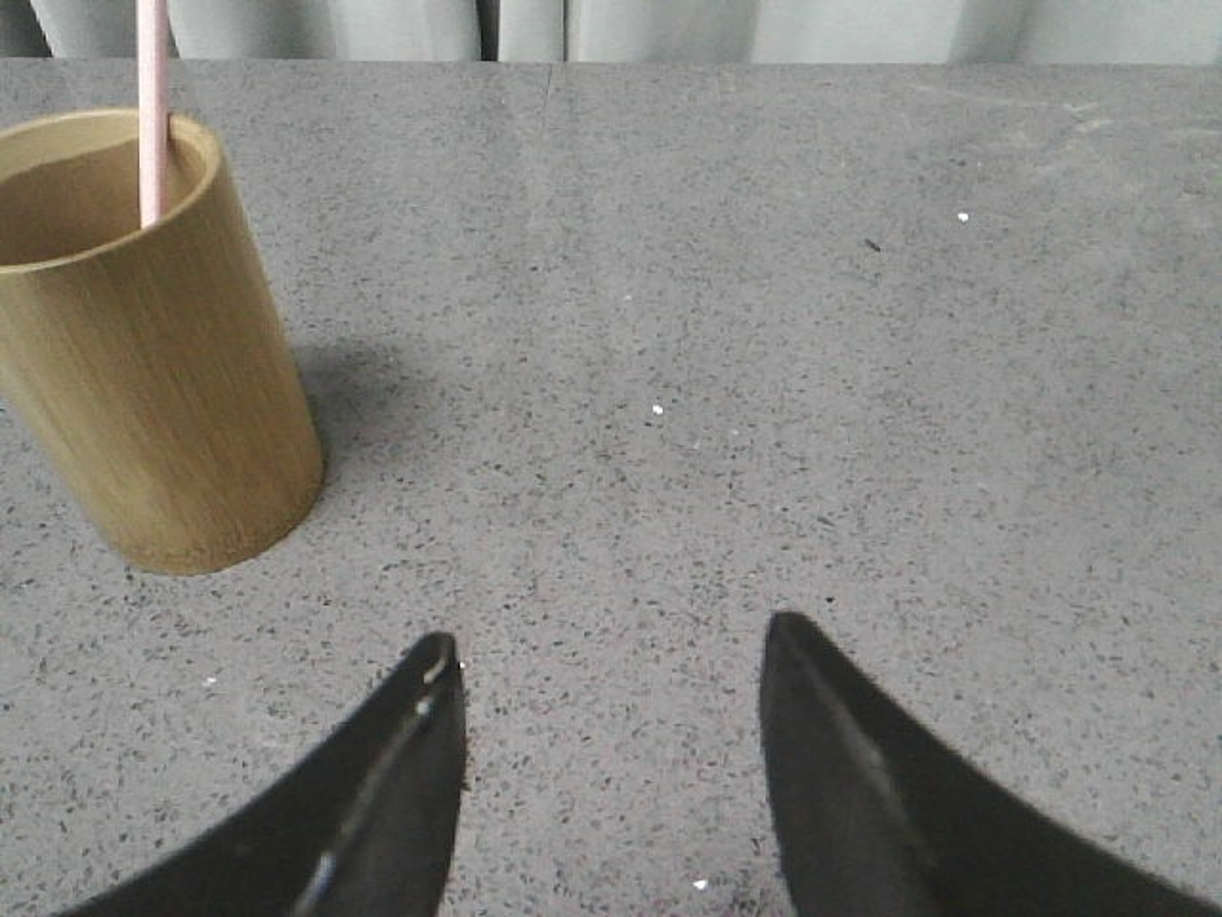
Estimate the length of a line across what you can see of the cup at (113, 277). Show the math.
Physical size ≈ 14.7 cm
Edges: (59, 115), (211, 570)
Size in the image = √((211 - 59)² + (570 - 115)²) = 480 px
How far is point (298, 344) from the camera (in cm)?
40.3
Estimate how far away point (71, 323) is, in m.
0.239
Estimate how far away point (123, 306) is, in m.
0.241
